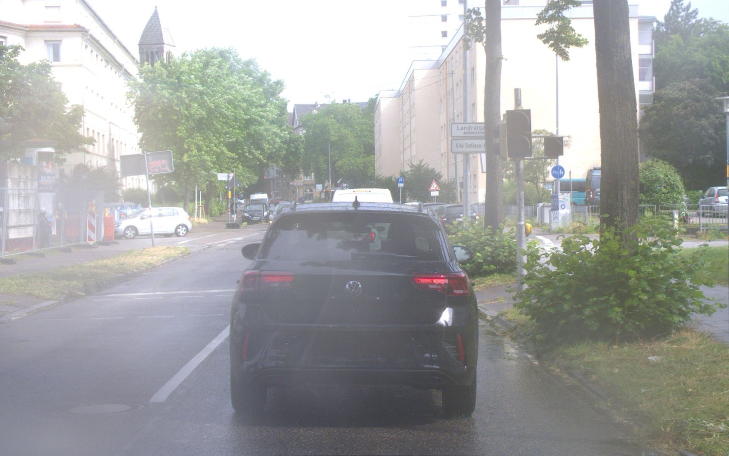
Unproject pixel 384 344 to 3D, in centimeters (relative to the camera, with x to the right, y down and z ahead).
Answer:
(15, 79, 856)

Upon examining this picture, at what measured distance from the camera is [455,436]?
338 inches

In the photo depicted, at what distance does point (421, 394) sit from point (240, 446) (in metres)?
1.24

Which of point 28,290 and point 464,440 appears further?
point 28,290

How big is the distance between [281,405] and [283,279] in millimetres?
835

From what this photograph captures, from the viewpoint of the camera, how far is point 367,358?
8.55 meters

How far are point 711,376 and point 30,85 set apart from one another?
47694 mm

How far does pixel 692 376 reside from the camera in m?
10.5

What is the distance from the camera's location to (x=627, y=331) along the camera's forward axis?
1266cm

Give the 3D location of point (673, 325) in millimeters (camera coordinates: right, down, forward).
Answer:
(3048, 991, 12732)

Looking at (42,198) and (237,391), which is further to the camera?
(42,198)

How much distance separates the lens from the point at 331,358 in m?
8.57

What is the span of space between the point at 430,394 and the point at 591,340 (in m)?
4.75

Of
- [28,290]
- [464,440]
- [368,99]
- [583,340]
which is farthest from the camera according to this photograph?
[368,99]

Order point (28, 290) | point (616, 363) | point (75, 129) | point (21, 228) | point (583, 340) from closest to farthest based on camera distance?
point (616, 363) < point (583, 340) < point (28, 290) < point (21, 228) < point (75, 129)

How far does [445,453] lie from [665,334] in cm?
477

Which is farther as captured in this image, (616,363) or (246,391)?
(616,363)

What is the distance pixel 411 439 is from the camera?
8.67 m

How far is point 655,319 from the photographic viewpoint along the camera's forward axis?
1269 cm

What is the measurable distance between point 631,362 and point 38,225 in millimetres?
35925

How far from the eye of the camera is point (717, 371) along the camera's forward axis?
10.7m

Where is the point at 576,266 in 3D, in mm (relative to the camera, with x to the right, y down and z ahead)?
(2240, 446, 13577)

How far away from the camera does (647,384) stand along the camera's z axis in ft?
33.8
